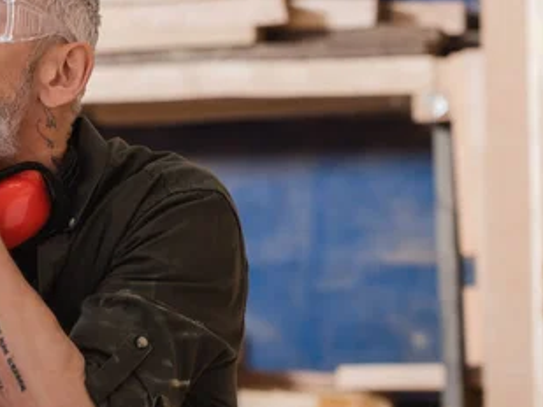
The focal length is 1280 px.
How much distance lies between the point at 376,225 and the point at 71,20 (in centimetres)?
230

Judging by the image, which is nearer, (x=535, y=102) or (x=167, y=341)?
(x=167, y=341)

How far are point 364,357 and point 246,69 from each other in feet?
3.46

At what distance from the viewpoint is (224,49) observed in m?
3.90

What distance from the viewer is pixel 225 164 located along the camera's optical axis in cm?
431

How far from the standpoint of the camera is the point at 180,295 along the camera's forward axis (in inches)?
69.1

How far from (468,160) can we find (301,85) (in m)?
0.55

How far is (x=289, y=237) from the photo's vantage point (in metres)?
4.28

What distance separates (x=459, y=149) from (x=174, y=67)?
2.94 feet

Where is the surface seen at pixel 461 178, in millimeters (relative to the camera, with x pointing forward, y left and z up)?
(3927, -574, 77)

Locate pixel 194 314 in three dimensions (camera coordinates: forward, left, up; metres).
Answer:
(1.77, 0.11, -0.15)

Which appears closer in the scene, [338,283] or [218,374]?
[218,374]

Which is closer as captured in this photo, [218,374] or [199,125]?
[218,374]

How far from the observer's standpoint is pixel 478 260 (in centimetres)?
380

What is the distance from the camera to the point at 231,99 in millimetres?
3939

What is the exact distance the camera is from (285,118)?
168 inches

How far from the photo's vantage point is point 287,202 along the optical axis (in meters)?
4.28

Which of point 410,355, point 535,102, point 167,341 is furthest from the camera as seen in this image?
point 410,355

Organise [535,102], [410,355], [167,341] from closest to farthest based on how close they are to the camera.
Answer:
1. [167,341]
2. [535,102]
3. [410,355]

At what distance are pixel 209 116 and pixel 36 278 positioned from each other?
233 cm

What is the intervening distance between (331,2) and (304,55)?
0.20m

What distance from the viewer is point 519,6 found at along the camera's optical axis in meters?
3.80

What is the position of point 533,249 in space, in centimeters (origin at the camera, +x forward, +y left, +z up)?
(354, -71, -13)
